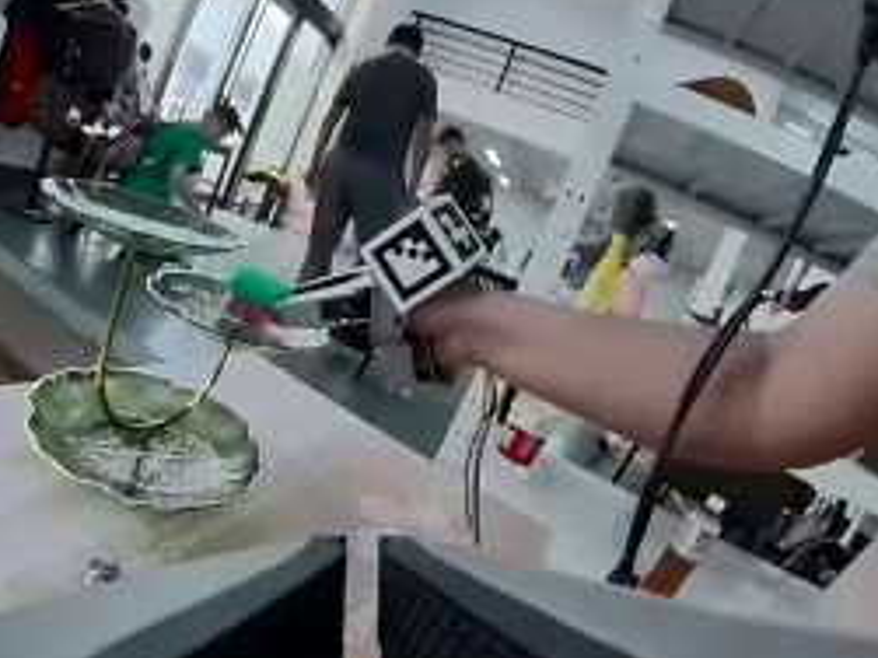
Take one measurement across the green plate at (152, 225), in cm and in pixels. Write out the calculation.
Actual size ≈ 15.5 cm
Edge pixels: (47, 198), (233, 247)
Size in pixels = sqrt((233 - 47)^2 + (247 - 198)^2) = 192 px
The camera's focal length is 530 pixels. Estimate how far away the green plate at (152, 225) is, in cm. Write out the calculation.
Distance = focal length * actual size / size in pixels = 530 * 15.5 / 192 = 42.8 cm
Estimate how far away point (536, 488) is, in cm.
108.6
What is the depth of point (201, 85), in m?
4.71
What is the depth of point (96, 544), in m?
0.39
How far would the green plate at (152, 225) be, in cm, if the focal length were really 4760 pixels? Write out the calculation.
Distance = focal length * actual size / size in pixels = 4760 * 15.5 / 192 = 384.3 cm
